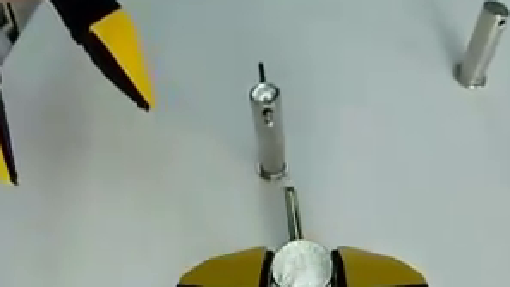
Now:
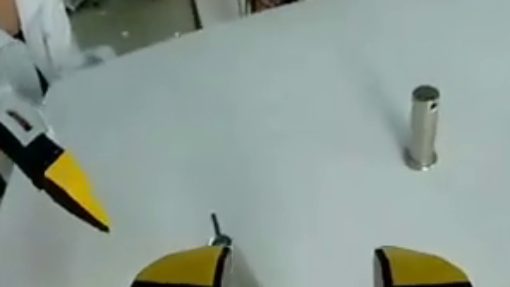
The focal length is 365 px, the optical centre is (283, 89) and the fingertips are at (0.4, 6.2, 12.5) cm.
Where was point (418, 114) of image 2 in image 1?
[482, 28]
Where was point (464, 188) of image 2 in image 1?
[502, 121]
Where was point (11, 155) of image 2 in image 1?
[54, 1]
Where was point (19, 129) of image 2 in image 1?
out of view
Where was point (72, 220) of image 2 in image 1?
[108, 89]
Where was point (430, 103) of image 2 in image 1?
[498, 19]
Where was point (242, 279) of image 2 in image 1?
[280, 146]
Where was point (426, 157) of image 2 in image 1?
[475, 78]
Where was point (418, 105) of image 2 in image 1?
[485, 18]
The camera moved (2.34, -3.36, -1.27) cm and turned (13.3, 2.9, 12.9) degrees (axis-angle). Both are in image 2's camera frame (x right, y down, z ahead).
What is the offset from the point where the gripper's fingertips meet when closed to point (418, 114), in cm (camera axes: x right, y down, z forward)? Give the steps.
In image 1: (482, 28)
Lens distortion: too large to triangulate
Depth by eye ≈ 24.0 cm
Right of the camera ≈ 9.3 cm
Down from the camera ≈ 1.8 cm
From the fingertips = (right, down, depth) - fingertips = (9.3, 1.8, 24.0) - (0.4, 6.2, 12.5) = (8.9, -4.4, 11.5) cm
Between the fingers? no
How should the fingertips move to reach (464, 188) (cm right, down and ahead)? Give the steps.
In image 1: (502, 121)
Lens distortion: too large to triangulate
Depth by eye ≈ 23.7 cm
Right of the camera ≈ 13.3 cm
Down from the camera ≈ 7.3 cm
From the fingertips = (right, down, depth) - fingertips = (13.3, 7.3, 23.7) - (0.4, 6.2, 12.5) = (12.9, 1.1, 11.2) cm
Between the fingers? no
